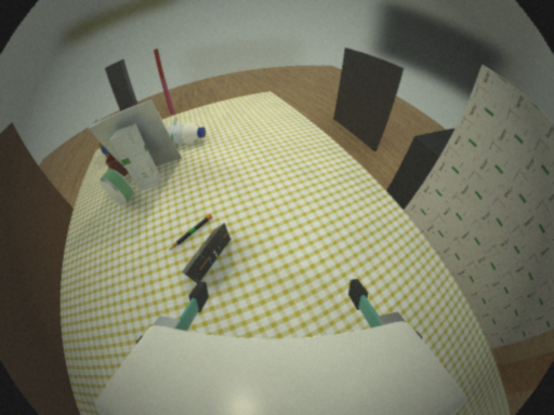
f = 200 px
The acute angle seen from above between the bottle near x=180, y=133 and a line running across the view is 3 deg.
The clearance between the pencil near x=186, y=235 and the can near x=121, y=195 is 6.5 inches.
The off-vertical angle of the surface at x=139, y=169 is 0 deg.
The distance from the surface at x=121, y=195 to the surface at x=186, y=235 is 7.1 inches.
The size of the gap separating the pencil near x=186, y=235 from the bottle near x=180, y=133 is 9.5 inches.
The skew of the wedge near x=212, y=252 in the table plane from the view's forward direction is 28 deg.
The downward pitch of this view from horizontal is 53 deg.
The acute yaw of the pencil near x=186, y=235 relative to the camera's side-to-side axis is 48 deg.
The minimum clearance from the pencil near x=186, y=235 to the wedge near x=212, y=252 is 0.8 inches.
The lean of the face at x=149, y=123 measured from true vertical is 18 deg.
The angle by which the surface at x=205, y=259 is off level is 89 deg.
